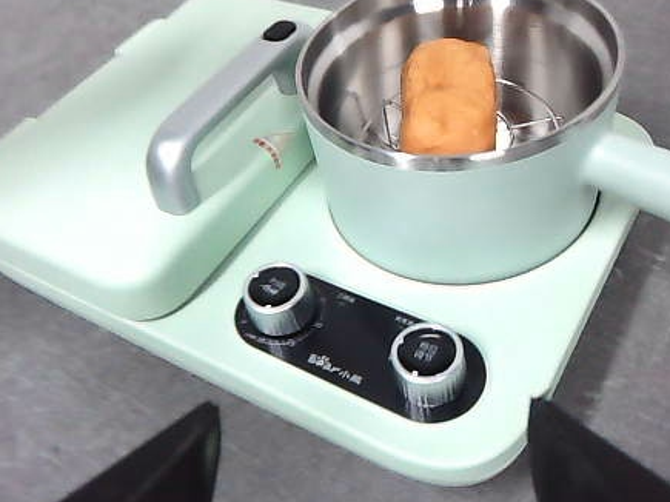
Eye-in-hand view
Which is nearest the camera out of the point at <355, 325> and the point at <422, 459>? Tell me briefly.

That's the point at <422, 459>.

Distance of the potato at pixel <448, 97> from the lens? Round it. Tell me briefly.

That's 0.32m.

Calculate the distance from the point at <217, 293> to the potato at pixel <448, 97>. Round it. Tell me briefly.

roughly 0.16m

